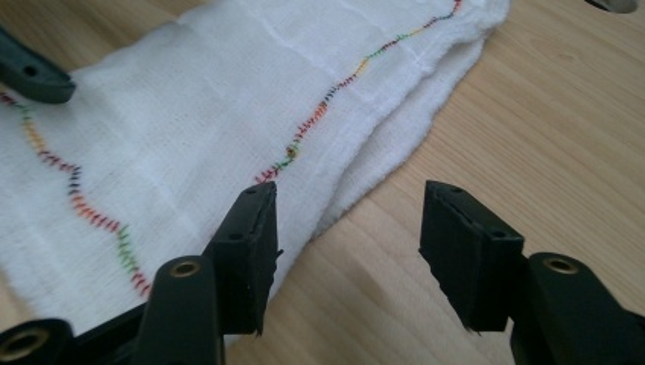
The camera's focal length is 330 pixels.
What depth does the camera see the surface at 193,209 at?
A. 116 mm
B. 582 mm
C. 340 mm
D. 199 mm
A.
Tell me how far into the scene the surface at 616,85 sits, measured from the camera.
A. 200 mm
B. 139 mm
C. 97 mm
A.
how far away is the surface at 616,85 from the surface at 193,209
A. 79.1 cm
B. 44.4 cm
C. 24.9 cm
C.
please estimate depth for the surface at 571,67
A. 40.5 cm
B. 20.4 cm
B.
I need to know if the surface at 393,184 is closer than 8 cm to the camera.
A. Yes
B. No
B.
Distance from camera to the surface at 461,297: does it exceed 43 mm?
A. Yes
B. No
A.
